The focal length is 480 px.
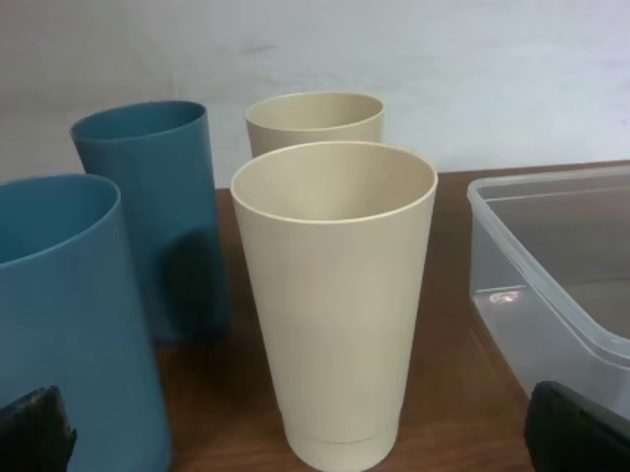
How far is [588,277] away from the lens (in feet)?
1.345

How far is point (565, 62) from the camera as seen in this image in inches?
22.62

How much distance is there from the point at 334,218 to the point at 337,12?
1.188 ft

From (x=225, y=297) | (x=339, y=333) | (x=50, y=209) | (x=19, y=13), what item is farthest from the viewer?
(x=19, y=13)

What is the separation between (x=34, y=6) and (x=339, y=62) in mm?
342

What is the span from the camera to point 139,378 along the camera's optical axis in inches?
8.90

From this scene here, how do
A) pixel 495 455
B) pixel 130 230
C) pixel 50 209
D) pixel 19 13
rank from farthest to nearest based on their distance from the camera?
pixel 19 13 → pixel 130 230 → pixel 495 455 → pixel 50 209

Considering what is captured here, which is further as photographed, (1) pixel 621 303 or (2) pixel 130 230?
(1) pixel 621 303

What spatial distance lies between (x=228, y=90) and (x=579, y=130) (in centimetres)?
44.5

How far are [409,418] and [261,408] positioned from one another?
9.6 centimetres

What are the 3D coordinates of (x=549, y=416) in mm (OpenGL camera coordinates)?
(43, -33, -88)

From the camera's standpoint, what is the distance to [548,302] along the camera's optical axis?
0.241 metres

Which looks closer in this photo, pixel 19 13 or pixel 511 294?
pixel 511 294

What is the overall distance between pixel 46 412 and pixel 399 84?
55.7 centimetres

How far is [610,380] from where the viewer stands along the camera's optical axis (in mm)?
230

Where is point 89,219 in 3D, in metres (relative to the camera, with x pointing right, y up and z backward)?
(-0.112, 0.008, -0.233)

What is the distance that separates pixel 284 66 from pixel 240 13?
7.4 centimetres

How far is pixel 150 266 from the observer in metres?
0.329

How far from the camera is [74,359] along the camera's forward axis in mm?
190

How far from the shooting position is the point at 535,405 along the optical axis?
0.309ft

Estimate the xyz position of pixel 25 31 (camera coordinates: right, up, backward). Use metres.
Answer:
(-0.324, 0.229, -0.525)

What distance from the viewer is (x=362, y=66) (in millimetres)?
564
